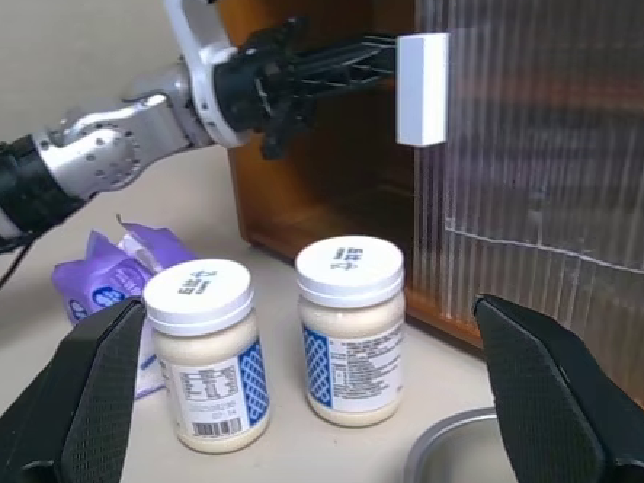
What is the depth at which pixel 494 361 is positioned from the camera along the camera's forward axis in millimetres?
105

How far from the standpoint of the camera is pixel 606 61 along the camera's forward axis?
0.861 feet

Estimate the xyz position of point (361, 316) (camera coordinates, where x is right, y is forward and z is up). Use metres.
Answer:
(0.019, 0.288, -0.037)

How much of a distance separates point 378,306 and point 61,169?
21.1 centimetres

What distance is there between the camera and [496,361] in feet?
0.34

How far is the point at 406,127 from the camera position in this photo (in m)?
0.32

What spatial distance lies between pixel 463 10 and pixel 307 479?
249 millimetres

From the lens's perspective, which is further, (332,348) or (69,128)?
(69,128)

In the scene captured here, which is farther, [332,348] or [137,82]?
[137,82]

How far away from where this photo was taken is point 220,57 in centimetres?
34.3

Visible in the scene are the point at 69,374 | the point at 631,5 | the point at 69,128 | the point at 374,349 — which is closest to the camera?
the point at 69,374

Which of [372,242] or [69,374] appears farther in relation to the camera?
[372,242]

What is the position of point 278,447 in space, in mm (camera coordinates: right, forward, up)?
(-24, 308, -113)

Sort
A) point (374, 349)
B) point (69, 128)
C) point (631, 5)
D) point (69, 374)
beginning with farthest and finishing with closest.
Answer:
point (69, 128) → point (374, 349) → point (631, 5) → point (69, 374)

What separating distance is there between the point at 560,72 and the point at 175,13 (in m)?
0.20

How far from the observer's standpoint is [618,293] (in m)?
0.29

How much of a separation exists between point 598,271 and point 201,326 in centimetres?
19.5

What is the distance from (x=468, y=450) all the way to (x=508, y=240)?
12.3 cm

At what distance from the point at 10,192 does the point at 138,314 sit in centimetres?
28.7

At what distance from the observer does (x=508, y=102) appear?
0.30 meters

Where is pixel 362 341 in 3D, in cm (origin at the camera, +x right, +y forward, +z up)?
(2.0, 29.2, -5.1)

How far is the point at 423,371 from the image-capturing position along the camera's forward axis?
35.8 cm

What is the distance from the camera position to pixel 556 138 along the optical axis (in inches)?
11.32
